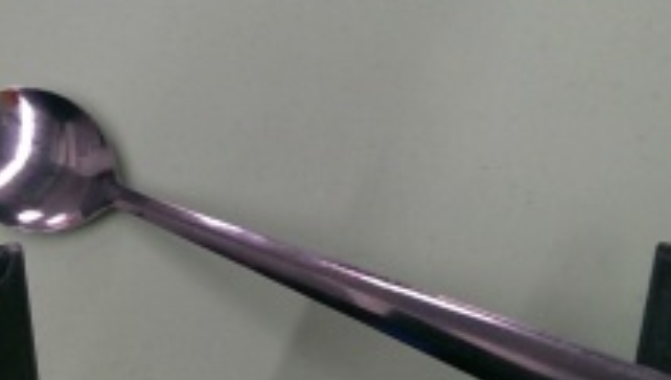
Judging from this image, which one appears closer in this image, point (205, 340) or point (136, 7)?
point (205, 340)

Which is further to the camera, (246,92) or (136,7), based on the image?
(136,7)

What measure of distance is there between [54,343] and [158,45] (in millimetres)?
79

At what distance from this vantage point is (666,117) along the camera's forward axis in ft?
0.413

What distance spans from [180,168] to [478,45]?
0.071m

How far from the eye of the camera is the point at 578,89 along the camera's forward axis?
5.22 inches

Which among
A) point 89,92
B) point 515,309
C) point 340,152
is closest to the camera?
point 515,309

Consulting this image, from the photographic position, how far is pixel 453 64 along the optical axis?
0.468 ft

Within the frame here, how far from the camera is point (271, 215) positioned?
14.7 cm

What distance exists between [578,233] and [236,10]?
3.70 inches

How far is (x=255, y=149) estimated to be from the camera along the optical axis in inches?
6.04

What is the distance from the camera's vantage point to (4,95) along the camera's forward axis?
0.170 meters

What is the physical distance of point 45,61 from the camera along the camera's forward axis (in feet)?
0.610

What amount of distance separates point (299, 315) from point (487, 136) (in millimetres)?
51

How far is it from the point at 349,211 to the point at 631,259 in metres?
0.052

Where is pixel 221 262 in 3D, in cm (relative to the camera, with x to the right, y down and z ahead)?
(-2.6, 1.6, 14.8)

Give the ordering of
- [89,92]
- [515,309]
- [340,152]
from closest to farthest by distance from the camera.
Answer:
[515,309] → [340,152] → [89,92]

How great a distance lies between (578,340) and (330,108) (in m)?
0.068

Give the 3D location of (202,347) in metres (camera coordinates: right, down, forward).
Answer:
(-0.029, 0.034, 0.144)

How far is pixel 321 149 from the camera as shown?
0.148 meters

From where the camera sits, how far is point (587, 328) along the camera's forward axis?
0.394ft

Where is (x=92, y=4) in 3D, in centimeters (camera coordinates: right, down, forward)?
(-6.7, -5.1, 18.6)
